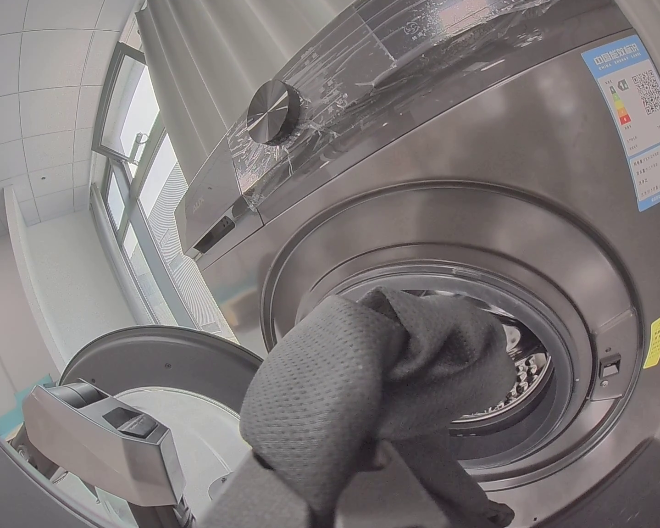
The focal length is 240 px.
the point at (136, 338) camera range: 256 mm
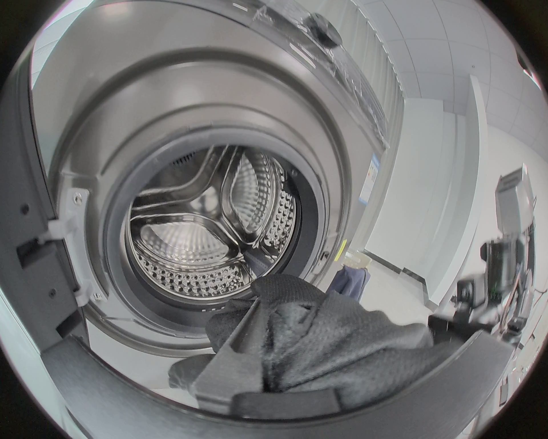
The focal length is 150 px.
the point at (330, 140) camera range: 192 mm
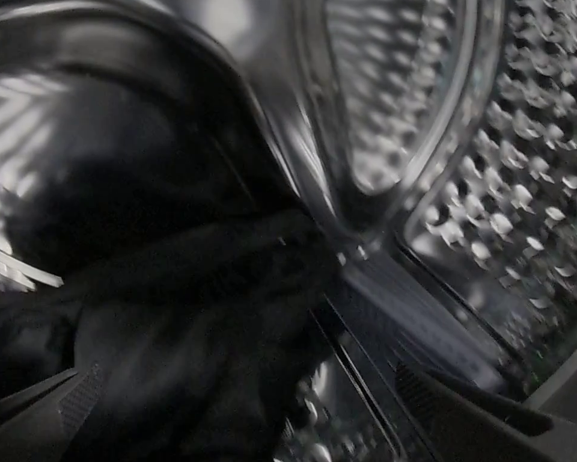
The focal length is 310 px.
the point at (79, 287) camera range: 149 mm
